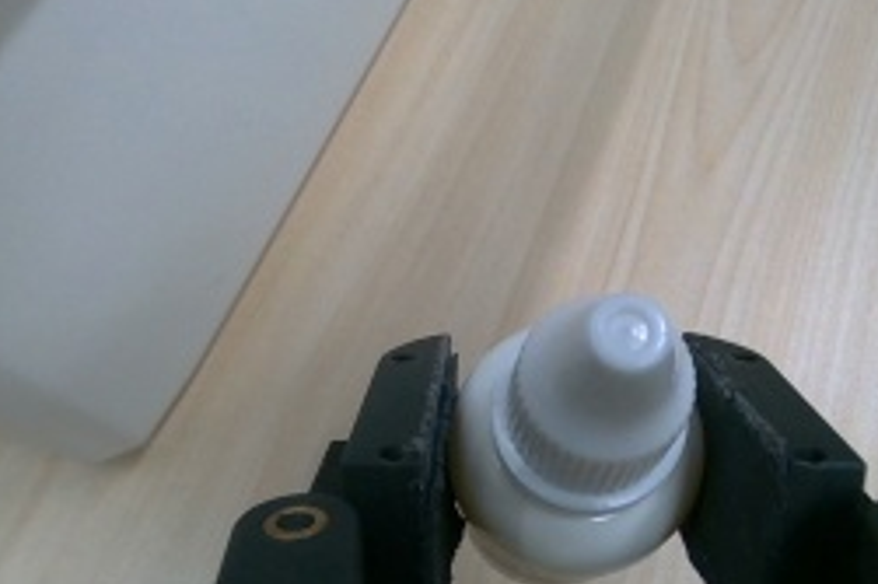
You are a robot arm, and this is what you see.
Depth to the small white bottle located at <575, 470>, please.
In camera coordinates, the small white bottle located at <575, 470> has a depth of 8.1 cm.
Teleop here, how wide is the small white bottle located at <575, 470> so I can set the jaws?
The width of the small white bottle located at <575, 470> is 2.9 cm.
